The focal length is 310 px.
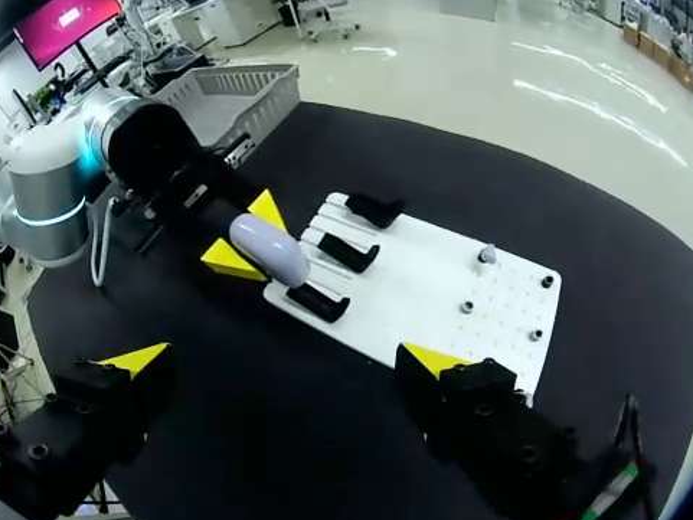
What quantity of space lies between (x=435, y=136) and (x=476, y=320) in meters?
0.278

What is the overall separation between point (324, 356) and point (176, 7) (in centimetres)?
477.5

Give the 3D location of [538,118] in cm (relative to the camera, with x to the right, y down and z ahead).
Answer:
(127.8, -85.7, 152.3)

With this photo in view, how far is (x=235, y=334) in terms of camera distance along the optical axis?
303mm

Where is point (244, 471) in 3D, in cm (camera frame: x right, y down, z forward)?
(-8.7, 20.6, 22.9)

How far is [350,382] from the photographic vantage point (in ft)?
0.873

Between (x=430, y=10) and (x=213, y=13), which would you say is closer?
(x=213, y=13)

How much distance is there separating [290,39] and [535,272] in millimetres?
3509

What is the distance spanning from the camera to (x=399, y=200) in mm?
311

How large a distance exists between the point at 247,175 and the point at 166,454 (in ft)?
1.300

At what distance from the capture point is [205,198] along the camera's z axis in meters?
0.213

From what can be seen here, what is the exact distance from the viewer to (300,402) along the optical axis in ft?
0.857

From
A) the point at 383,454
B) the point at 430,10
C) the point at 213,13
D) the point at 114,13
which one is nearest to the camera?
the point at 383,454

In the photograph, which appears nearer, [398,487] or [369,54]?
[398,487]

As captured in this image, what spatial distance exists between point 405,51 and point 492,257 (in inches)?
102.67

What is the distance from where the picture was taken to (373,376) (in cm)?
26.6

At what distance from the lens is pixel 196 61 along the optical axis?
1495 millimetres

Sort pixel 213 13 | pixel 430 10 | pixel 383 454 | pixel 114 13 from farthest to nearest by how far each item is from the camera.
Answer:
pixel 430 10 > pixel 213 13 > pixel 114 13 > pixel 383 454

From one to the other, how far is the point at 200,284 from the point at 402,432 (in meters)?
0.280

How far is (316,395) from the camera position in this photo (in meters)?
0.263

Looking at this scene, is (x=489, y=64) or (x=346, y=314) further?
(x=489, y=64)

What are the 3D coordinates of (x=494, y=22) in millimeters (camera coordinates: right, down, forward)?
(1925, -2700, 2458)

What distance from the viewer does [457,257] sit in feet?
1.011
